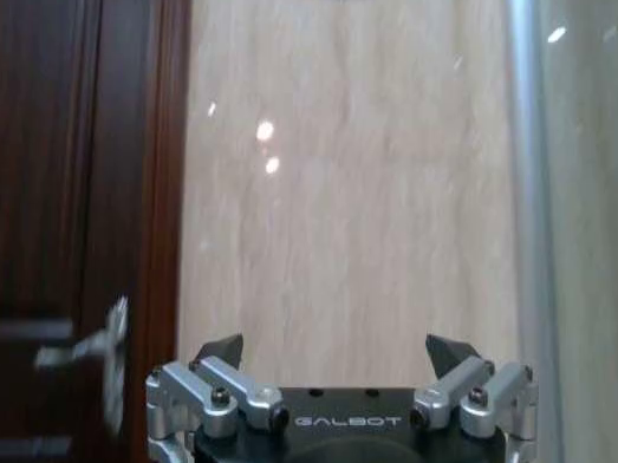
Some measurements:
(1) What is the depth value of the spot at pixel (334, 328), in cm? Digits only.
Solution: 62.7
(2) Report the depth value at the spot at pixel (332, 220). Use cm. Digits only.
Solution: 64.1
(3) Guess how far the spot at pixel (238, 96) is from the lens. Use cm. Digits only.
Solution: 65.2
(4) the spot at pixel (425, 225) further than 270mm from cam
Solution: yes
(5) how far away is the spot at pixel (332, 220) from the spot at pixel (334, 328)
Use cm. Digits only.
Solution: 13.3
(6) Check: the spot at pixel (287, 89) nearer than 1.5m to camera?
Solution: yes
